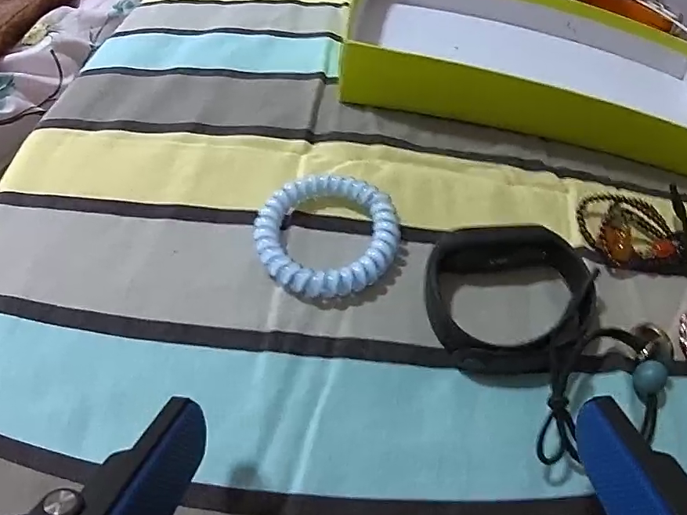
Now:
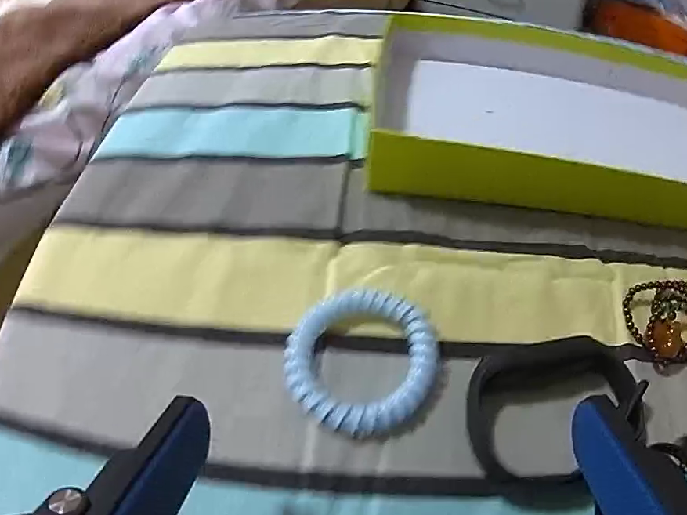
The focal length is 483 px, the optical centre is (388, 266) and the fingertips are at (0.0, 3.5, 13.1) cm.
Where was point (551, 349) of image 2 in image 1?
[505, 233]
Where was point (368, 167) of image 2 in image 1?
[340, 80]
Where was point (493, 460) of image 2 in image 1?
[451, 332]
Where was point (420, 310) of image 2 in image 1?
[383, 194]
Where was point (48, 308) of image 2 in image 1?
[25, 197]
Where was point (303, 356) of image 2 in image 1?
[270, 228]
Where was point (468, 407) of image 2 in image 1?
[427, 282]
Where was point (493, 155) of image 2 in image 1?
[458, 70]
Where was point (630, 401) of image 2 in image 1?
[582, 288]
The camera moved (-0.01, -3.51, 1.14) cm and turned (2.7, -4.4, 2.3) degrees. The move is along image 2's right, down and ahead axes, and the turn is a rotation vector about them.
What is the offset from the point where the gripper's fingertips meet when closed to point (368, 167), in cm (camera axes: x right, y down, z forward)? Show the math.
Match in image 1: (340, 80)
Lens distortion: too large to triangulate
Depth by eye ≈ 21.3 cm
Right of the camera = (x - centre x) · depth / focal length = (368 - 388) · 21.3 / 483 = -0.9 cm
Down from the camera = (y - centre y) · depth / focal length = (167 - 266) · 21.3 / 483 = -4.4 cm
From the fingertips = (right, down, depth) - fingertips = (-0.9, -4.4, 21.3) - (0.0, 3.5, 13.1) = (-0.9, -7.9, 8.2) cm
Between the fingers? no
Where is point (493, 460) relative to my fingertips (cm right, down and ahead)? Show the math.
Match in image 1: (451, 332)
Lens distortion: too large to triangulate
Depth by eye ≈ 14.2 cm
Right of the camera ≈ 3.3 cm
Down from the camera ≈ 6.2 cm
From the fingertips = (right, down, depth) - fingertips = (3.3, 6.2, 14.2) - (0.0, 3.5, 13.1) = (3.3, 2.7, 1.1) cm
Between the fingers? no
